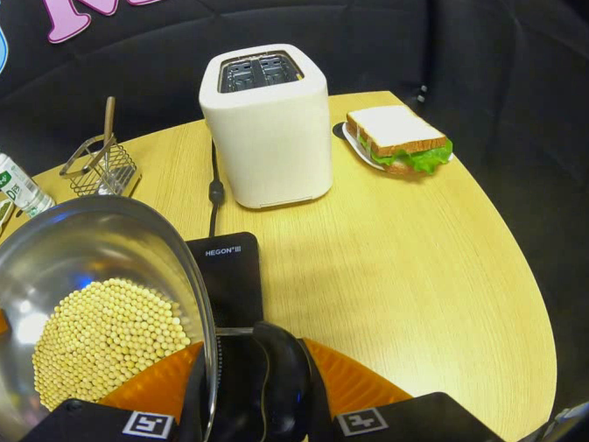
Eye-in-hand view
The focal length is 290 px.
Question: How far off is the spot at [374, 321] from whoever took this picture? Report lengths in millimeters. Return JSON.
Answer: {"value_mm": 246}

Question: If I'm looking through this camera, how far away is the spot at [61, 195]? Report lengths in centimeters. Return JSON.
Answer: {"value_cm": 45.3}

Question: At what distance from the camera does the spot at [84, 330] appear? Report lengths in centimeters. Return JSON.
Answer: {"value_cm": 17.0}

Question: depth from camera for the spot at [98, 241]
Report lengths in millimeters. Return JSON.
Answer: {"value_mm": 191}

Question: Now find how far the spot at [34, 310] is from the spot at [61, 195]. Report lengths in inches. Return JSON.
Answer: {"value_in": 16.3}

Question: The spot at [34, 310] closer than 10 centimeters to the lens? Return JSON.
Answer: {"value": false}

